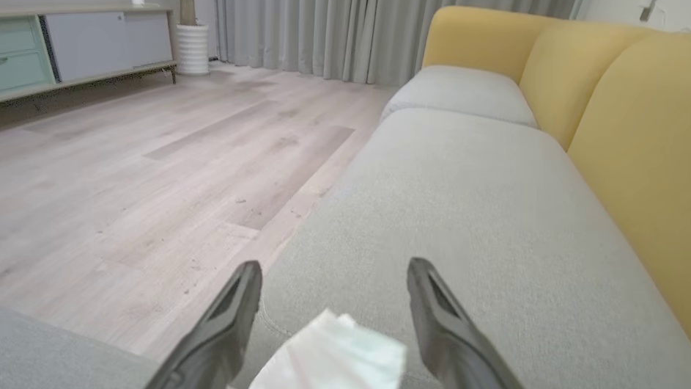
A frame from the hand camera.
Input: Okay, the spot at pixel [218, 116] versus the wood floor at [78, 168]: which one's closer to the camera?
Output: The wood floor at [78, 168].
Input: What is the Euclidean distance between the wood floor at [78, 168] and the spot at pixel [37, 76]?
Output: 75 cm.
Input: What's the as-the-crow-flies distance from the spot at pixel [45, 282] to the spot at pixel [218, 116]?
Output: 146 cm.
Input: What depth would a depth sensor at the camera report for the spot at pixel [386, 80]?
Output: 333 cm.
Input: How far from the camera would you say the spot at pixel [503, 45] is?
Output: 222 cm.
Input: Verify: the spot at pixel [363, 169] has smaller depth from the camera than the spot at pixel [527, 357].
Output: No.
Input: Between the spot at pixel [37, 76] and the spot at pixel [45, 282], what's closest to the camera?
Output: The spot at pixel [45, 282].
